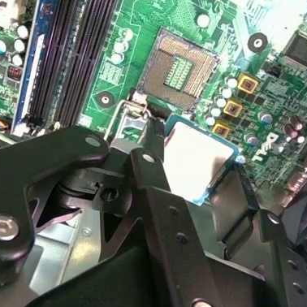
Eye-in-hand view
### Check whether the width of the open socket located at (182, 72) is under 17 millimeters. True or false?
false

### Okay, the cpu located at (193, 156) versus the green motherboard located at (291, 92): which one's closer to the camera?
the cpu

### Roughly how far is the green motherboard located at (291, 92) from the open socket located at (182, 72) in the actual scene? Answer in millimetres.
approx. 77 millimeters

